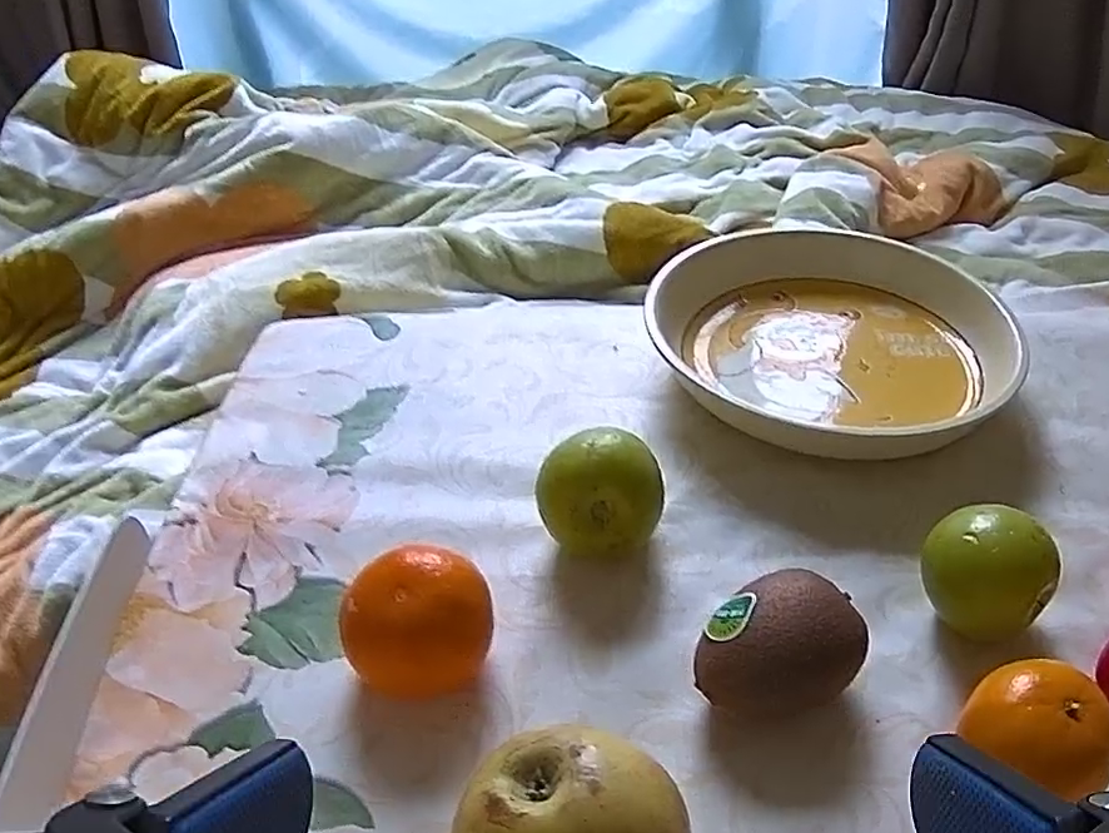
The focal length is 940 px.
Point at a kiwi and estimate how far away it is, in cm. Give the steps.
Location: (780, 639)
Edge pixels: (714, 706), (848, 594)
Size in pixels = √((848 − 714)² + (706 − 594)²) = 175 px
Physical size ≈ 6.0 cm
Distance from the camera = focal length × physical size ÷ size in pixels = 940 × 6.0 ÷ 175 = 32.2 cm
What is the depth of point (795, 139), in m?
1.089
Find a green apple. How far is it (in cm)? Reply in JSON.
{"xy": [990, 569], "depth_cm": 32.0}
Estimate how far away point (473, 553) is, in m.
0.387
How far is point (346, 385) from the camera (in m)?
0.476
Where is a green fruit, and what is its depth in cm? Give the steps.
Location: (601, 487)
Edge pixels: (600, 426), (600, 558)
Size in pixels = 558 − 426 = 132 px
Physical size ≈ 5.1 cm
Distance from the camera = focal length × physical size ÷ size in pixels = 940 × 5.1 ÷ 132 = 36.3 cm
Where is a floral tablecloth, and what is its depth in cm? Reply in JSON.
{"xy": [485, 410], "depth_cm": 45.6}
